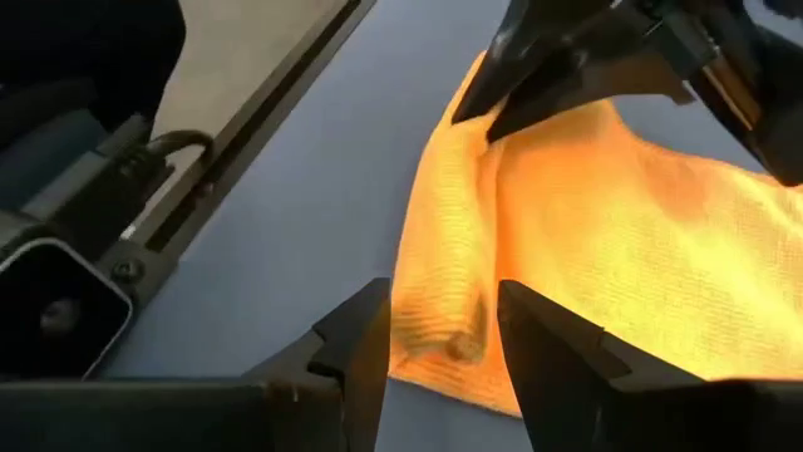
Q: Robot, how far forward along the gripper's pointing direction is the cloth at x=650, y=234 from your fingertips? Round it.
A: 6 centimetres
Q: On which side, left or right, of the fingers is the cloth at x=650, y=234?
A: Right
